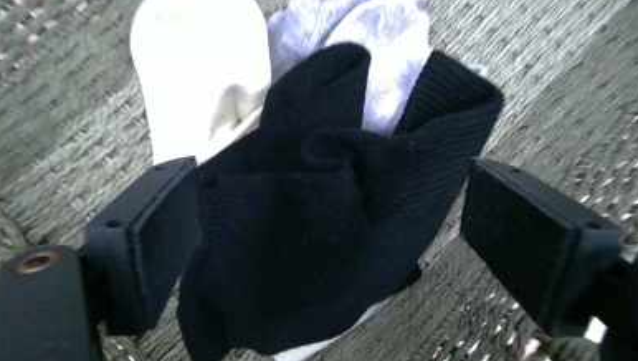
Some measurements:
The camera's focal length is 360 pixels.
measured depth of the black sock @ x=321, y=229 = 6 inches.
measured depth of the surface at x=109, y=30 = 7 inches.
measured depth of the pale grey speckled sock @ x=371, y=22 = 6 inches.
measured depth of the white sock @ x=197, y=72 = 7 inches.
measured depth of the surface at x=114, y=136 = 7 inches.
measured depth of the surface at x=333, y=103 = 5 inches.
z offset the surface at x=554, y=154 from the surface at x=152, y=346 = 1 inch.
